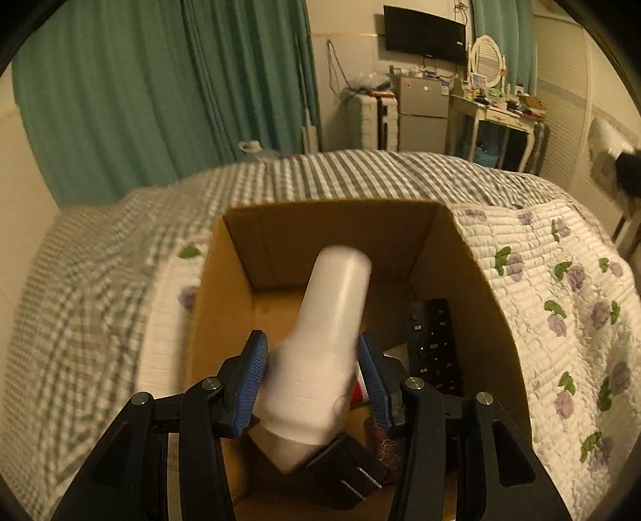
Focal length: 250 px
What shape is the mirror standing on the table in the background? Oval
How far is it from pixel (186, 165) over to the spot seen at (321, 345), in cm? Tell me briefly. Straight line: 163.5 cm.
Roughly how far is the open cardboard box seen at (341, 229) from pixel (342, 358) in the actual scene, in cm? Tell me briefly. Approximately 12.9 cm.
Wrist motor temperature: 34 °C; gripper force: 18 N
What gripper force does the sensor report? 18 N
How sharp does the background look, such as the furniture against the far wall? It looks a little soft, but the furniture is still easy to make out.
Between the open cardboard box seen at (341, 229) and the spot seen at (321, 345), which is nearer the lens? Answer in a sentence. I'd say the spot seen at (321, 345).
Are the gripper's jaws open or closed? Open
